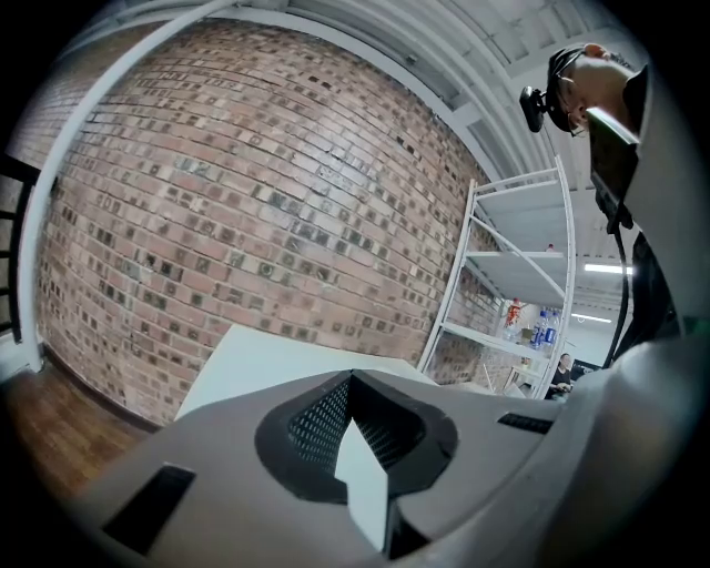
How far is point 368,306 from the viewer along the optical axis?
2.353 ft

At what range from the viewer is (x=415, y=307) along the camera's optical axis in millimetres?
829

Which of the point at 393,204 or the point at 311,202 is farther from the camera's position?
the point at 393,204

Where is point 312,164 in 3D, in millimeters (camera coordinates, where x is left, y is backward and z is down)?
(179, -608, -486)

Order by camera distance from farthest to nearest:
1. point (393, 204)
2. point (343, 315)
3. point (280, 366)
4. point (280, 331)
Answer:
point (393, 204)
point (343, 315)
point (280, 331)
point (280, 366)

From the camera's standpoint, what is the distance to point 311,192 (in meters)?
0.611

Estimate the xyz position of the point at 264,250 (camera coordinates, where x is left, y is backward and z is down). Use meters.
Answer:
(0.323, -0.550, -0.109)

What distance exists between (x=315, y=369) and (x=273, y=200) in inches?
24.51

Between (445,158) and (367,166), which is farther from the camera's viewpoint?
(445,158)

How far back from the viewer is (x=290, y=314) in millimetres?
588

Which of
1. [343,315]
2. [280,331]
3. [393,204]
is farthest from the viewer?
[393,204]

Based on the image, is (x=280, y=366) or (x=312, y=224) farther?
(x=312, y=224)

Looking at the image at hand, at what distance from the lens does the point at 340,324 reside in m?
0.666

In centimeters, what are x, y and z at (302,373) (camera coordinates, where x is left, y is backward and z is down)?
(16.0, -45.8, 28.2)

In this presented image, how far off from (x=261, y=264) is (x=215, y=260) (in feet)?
0.543

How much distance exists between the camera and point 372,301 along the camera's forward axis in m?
0.724

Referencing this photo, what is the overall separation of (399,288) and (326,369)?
483 mm

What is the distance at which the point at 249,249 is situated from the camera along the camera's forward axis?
52.7cm

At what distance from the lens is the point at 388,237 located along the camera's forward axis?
0.756m

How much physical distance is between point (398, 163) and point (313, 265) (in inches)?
28.28

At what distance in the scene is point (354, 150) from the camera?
681mm

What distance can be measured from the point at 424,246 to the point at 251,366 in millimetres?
902

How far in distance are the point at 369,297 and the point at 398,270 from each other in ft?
0.655
